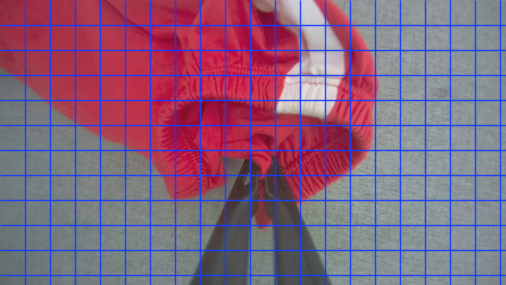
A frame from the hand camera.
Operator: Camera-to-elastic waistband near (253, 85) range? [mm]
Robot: 80 mm
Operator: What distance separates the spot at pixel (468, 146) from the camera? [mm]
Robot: 115 mm
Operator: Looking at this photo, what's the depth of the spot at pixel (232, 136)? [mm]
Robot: 97 mm
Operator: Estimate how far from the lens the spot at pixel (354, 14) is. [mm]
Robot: 123 mm
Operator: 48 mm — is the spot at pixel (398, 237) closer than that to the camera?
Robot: no
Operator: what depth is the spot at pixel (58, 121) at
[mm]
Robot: 124 mm
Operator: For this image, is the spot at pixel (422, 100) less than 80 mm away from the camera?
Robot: no
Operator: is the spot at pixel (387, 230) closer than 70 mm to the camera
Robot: no
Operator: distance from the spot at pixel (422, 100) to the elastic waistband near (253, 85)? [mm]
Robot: 110 mm
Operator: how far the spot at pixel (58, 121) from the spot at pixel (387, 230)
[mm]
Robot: 218 mm
